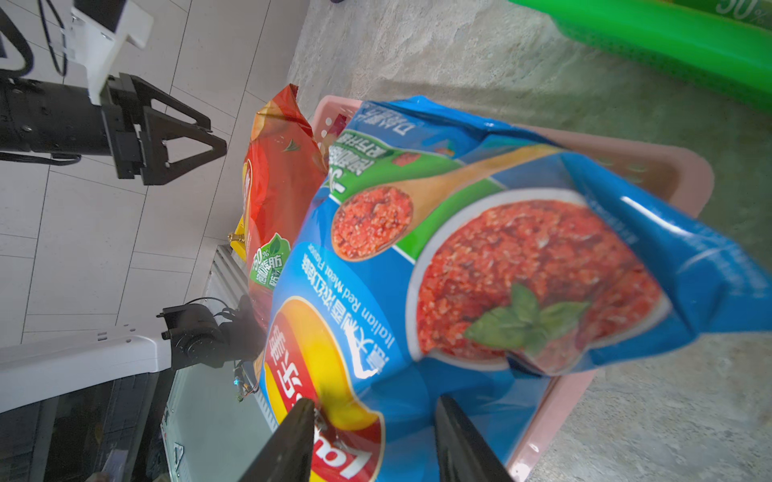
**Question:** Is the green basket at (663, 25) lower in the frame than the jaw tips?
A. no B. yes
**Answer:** A

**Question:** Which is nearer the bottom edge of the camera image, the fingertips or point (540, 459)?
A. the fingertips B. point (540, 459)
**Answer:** B

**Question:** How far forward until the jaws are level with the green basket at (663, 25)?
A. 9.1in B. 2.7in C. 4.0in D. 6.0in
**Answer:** C

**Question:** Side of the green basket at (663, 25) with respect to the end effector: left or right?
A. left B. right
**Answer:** B

